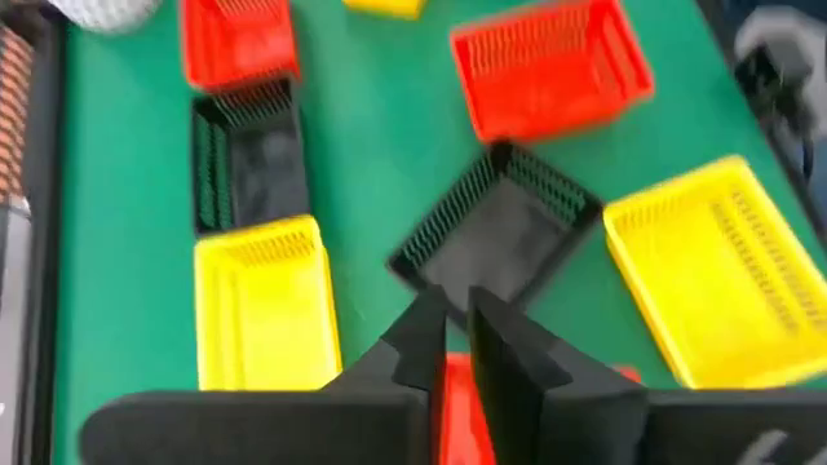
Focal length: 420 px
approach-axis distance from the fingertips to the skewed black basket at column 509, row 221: 11.0 inches
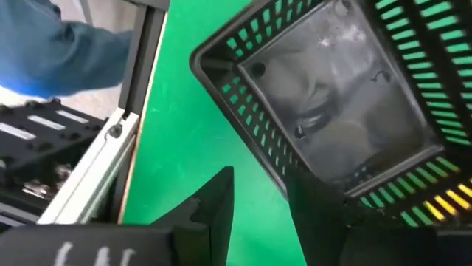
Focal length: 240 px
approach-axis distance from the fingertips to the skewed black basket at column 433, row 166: 2.0 inches
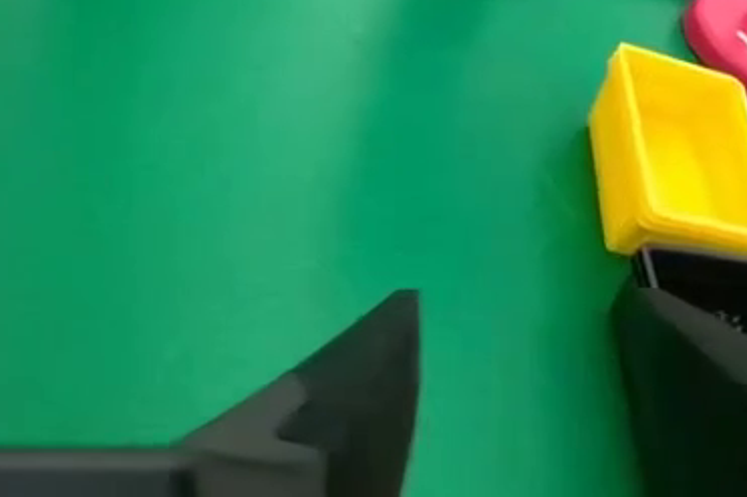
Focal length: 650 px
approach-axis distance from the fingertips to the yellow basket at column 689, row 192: 14.5 inches
